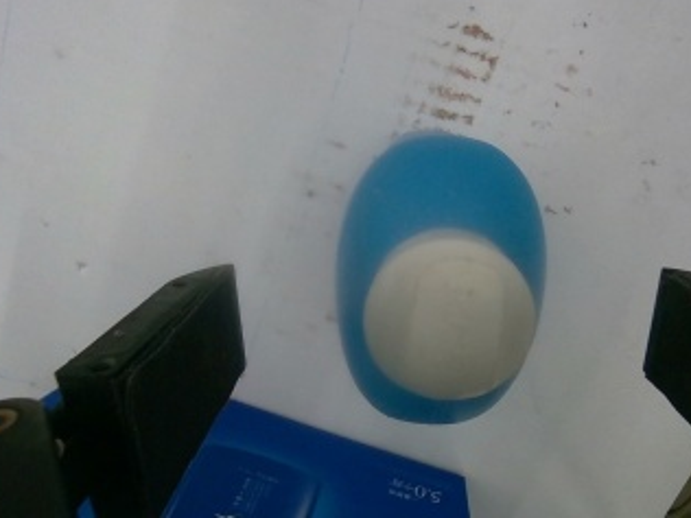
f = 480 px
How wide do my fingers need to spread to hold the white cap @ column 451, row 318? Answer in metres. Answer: 0.032 metres
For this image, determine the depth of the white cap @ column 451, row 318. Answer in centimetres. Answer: 8.3 centimetres
